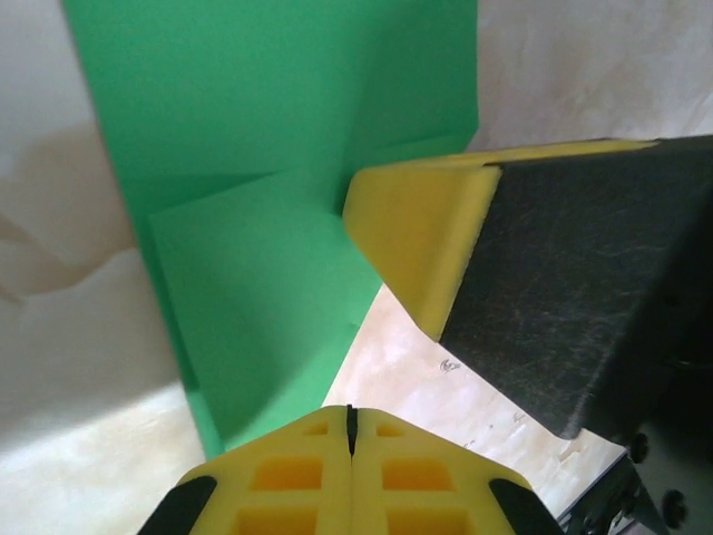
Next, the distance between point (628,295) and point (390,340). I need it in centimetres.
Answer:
7.6 cm.
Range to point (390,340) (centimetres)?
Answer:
13.9 cm.
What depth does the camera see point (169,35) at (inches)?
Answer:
3.0 in.
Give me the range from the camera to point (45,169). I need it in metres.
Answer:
0.072 m.
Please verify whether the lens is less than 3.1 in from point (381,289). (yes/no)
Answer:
No.
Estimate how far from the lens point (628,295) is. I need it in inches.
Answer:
2.9 in.
